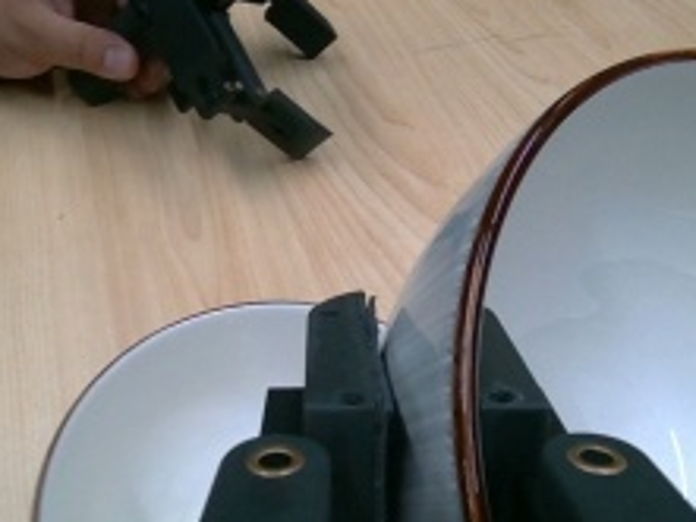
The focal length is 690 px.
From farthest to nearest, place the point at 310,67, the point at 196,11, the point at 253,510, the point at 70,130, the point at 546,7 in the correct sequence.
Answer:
1. the point at 546,7
2. the point at 310,67
3. the point at 70,130
4. the point at 196,11
5. the point at 253,510

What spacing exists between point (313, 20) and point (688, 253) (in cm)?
31.8

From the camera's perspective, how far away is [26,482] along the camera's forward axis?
247 millimetres

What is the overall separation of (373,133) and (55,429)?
0.223 meters

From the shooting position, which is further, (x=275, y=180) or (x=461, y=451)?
(x=275, y=180)

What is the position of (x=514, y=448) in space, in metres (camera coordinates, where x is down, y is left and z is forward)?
(0.020, -0.018, 0.071)

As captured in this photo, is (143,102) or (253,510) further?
(143,102)

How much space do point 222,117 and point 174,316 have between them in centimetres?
13.8

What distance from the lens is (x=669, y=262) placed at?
0.141 m

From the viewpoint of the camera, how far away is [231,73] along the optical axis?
0.319 metres

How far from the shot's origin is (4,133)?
14.66 inches

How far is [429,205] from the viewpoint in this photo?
34.8 cm

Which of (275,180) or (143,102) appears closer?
(275,180)

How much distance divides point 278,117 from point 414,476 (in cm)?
28.0

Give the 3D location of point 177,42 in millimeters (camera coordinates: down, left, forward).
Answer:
(-99, 77, 315)

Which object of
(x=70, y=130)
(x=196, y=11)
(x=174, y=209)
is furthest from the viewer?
(x=70, y=130)

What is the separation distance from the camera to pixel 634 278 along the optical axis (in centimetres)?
14.3

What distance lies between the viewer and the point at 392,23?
45.8 centimetres

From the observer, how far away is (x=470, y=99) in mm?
408

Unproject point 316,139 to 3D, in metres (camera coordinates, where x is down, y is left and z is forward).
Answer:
(-0.062, 0.016, 0.355)

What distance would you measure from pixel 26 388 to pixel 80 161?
0.446 ft

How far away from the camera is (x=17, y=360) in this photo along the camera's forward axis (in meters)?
0.281

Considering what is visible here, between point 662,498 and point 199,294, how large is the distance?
0.264m
